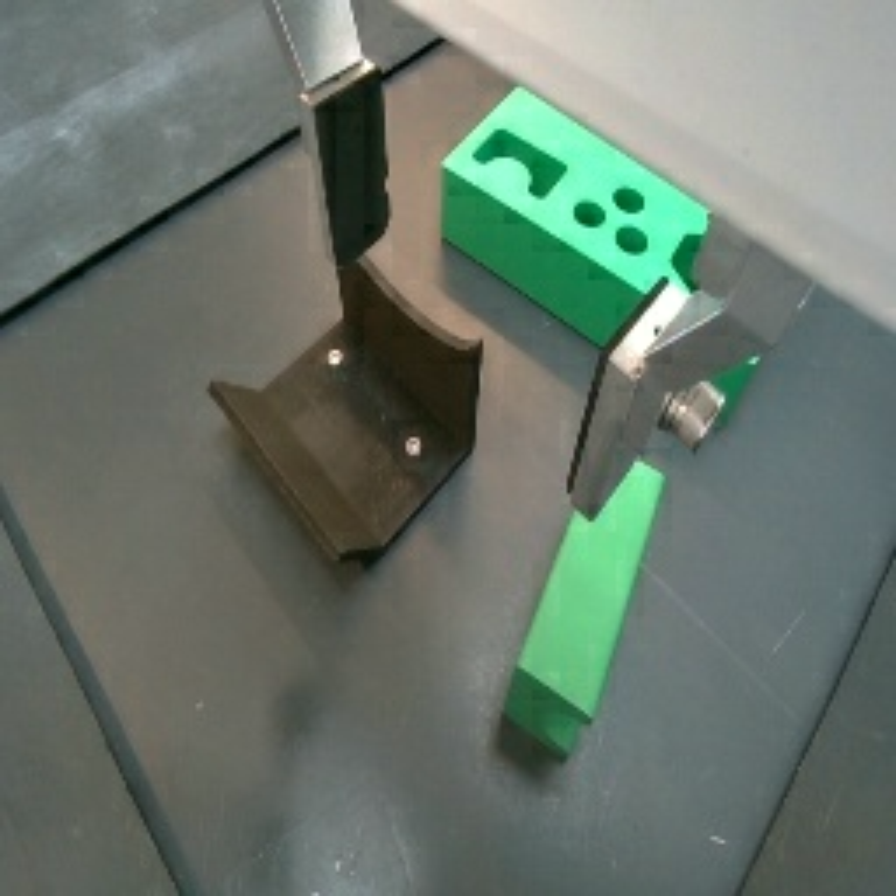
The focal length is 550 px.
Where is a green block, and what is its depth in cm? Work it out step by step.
Location: (561, 670)
Edge pixels: (542, 591), (622, 615)
Size in the image = sqrt((622 - 542)**2 + (615 - 591)**2) = 84 px
Actual size ~ 3.5 cm
Distance from the camera = focal length * actual size / size in the image = 550 * 3.5 / 84 = 22.9 cm
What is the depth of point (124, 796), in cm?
24.7
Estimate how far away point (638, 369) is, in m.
0.108
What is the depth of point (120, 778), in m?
0.252
